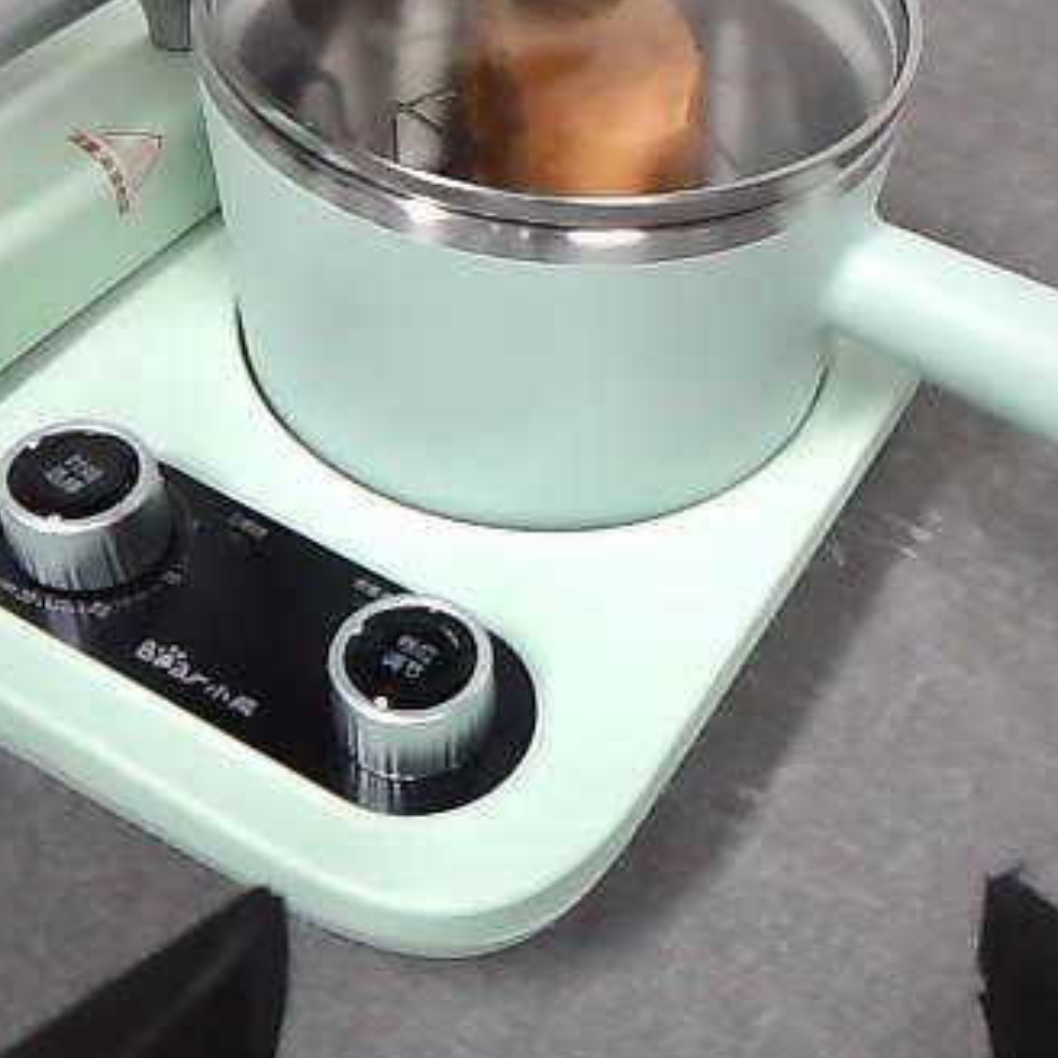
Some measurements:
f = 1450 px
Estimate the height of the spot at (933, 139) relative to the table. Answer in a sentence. Its height is 0.0 cm.
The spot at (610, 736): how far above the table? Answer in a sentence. It's 5.3 cm up.
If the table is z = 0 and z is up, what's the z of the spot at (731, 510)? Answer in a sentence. Its height is 5.3 cm.
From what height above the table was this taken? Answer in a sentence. The camera is at 31.2 cm.
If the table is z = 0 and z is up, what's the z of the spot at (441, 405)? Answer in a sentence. Its height is 8.9 cm.
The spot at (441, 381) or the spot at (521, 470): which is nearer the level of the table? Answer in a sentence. It's the spot at (521, 470).
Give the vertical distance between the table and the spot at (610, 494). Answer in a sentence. Its height is 6.4 cm.
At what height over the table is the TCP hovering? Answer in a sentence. The tips are 19.8 cm up.
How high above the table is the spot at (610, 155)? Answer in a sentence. It's 12.5 cm up.
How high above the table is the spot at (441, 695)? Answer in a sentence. Its height is 7.2 cm.
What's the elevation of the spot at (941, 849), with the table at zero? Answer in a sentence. It's 0.0 cm up.
